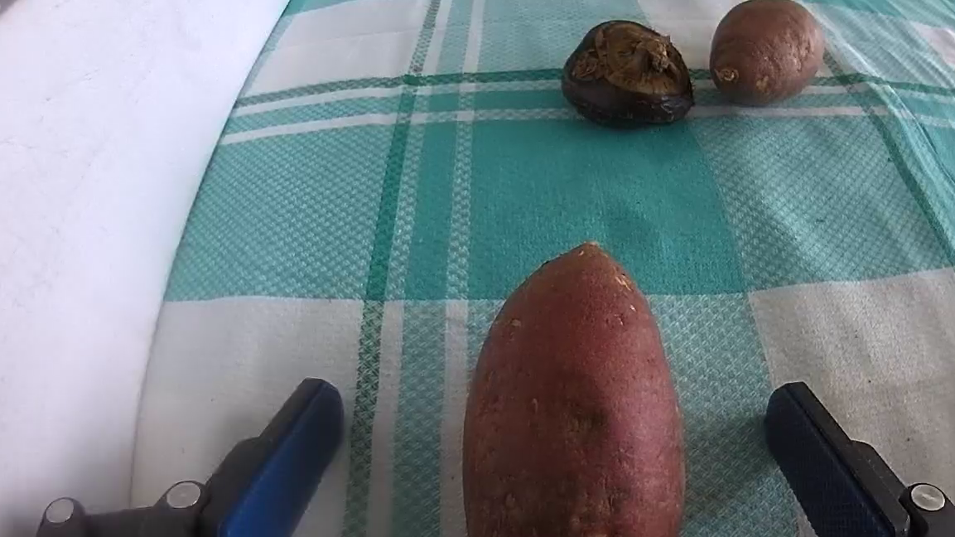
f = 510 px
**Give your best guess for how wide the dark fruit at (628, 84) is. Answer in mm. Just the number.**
42

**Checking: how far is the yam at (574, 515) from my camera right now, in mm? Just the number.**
68

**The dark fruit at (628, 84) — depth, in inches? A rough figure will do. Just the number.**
6

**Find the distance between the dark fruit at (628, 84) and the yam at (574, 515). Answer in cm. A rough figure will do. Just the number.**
12

